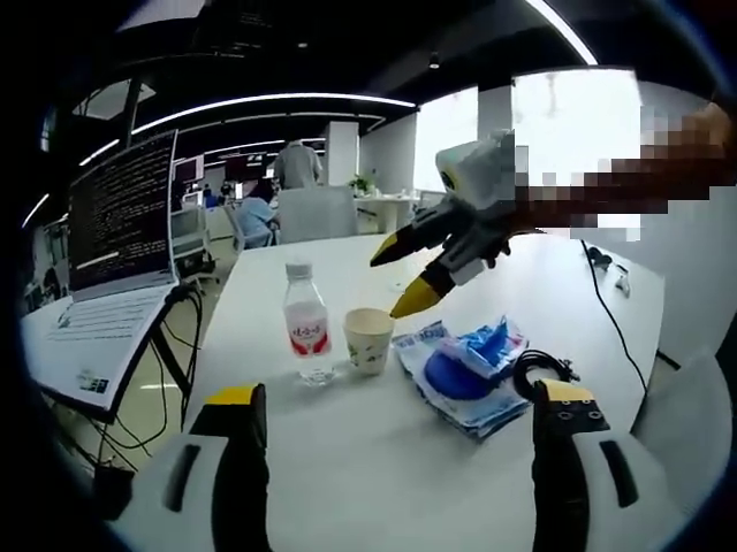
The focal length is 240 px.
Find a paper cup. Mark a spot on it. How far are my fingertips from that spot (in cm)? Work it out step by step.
Where the fingertips would meet: pixel (387, 377), depth ~ 12.4 cm
Paper cup: pixel (369, 337), depth ~ 30.3 cm
Ahead = object depth - fingertip depth = 30.3 - 12.4 = 17.9 cm
Right of the fingertips ~ -2.7 cm
Down from the fingertips ~ 1.8 cm
Straight-line distance = sqrt(ahead**2 + right**2 + down**2) = sqrt(17.9**2 + (-2.7)**2 + 1.8**2) = 18.2 cm
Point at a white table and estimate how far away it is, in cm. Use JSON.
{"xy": [379, 447], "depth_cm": 22.9}
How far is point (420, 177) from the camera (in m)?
4.225
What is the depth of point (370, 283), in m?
0.639
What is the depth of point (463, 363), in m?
0.337
